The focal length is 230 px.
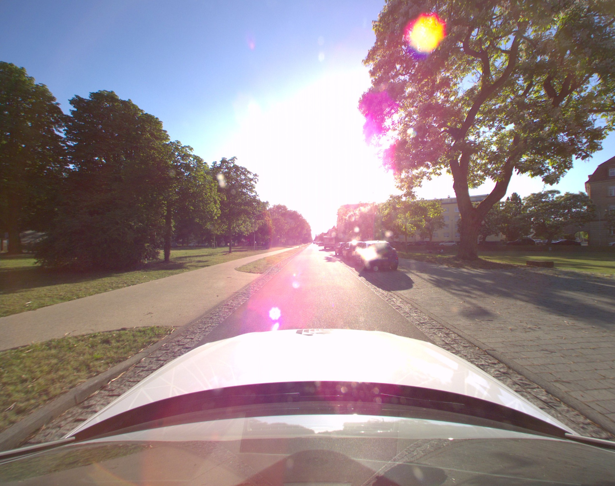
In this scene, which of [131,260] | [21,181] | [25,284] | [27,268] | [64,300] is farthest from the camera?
[21,181]

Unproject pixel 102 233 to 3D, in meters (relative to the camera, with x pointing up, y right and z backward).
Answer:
(0.34, -8.45, -9.28)

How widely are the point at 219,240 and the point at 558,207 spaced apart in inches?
3141

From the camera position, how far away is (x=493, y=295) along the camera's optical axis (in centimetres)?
595

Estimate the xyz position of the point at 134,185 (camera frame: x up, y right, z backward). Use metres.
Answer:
(2.67, -8.64, -11.18)

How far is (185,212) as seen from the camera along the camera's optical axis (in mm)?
14419

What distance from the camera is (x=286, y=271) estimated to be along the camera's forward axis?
39.1 feet

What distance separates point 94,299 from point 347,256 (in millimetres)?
15123

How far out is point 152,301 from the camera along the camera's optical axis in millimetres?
5867

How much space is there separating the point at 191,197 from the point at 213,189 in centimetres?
134

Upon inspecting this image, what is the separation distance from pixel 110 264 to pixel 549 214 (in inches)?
2340

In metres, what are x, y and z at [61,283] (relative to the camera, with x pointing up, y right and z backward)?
(-1.27, -7.60, -6.99)

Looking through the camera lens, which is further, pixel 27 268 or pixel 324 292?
pixel 27 268

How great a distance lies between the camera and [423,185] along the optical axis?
1664cm

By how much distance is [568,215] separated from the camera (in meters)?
39.1

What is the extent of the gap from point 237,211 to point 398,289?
17.9m

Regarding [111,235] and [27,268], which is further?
[27,268]

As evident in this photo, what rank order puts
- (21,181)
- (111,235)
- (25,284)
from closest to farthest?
(25,284)
(111,235)
(21,181)

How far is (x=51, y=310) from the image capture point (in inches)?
194

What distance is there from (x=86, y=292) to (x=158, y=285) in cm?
175

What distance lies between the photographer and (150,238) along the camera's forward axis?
10422mm

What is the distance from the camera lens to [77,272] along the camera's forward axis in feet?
30.3

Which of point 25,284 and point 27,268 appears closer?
point 25,284
